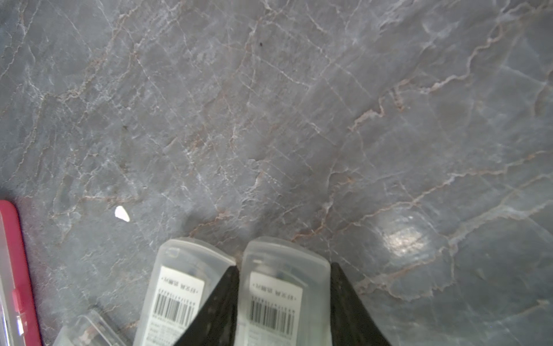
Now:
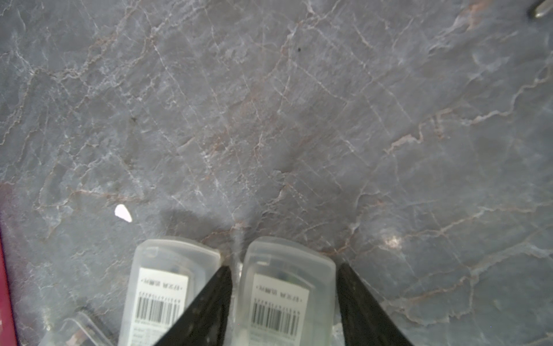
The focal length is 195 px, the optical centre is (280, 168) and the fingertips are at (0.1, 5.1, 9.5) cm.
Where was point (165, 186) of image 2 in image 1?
[155, 184]
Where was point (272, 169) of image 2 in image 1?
[247, 159]
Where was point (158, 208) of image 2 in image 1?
[151, 206]
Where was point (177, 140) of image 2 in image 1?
[162, 141]
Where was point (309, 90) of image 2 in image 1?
[273, 80]
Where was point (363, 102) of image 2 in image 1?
[324, 85]
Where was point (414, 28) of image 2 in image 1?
[363, 8]
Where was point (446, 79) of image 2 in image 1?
[399, 51]
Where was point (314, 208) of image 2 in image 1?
[289, 191]
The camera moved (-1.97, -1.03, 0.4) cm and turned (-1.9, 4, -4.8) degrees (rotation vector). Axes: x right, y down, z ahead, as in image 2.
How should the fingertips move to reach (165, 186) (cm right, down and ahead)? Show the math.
Same point in image 1: (155, 184)
Lens distortion: small
Corrected for the turn = (155, 184) rotated by (1.9, -4, 4.8) degrees = (134, 167)
Disparity in x = 134 - 165 = -31 px
Pixels from centre = 134 - 280 = -146 px
Depth = (focal length × move right - pixels from centre × move ahead) / disparity = (195 × (-1.97) - (-146) × 0.4) / (-31) = (-384.15 - (-58.4)) / (-31) = -325.75 / (-31) = 10.5 cm
Right of the camera = (x - centre x) × depth / focal length = (165 - 280) × 10.5 / 195 = -6.2 cm
Down from the camera = (y - centre y) × depth / focal length = (186 - 168) × 10.5 / 195 = 1.0 cm
From the fingertips = (right, down, depth) - fingertips = (-6.2, 1.0, 10.5) - (0.1, 5.1, 9.5) = (-6.3, -4.1, 1.0) cm
Would the fingertips close on that exact spot? no
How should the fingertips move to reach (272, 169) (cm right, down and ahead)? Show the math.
Same point in image 1: (247, 159)
Lens distortion: small
Corrected for the turn = (247, 159) rotated by (1.9, -4, 4.8) degrees = (234, 149)
Disparity in x = 234 - 272 = -38 px
Pixels from centre = 234 - 280 = -46 px
Depth = (focal length × move right - pixels from centre × move ahead) / disparity = (195 × (-1.97) - (-46) × 0.4) / (-38) = (-384.15 - (-18.4)) / (-38) = -365.75 / (-38) = 9.6 cm
Right of the camera = (x - centre x) × depth / focal length = (272 - 280) × 9.6 / 195 = -0.4 cm
Down from the camera = (y - centre y) × depth / focal length = (169 - 168) × 9.6 / 195 = 0.0 cm
From the fingertips = (right, down, depth) - fingertips = (-0.4, 0.0, 9.6) - (0.1, 5.1, 9.5) = (-0.5, -5.1, 0.1) cm
Would the fingertips close on that exact spot? no
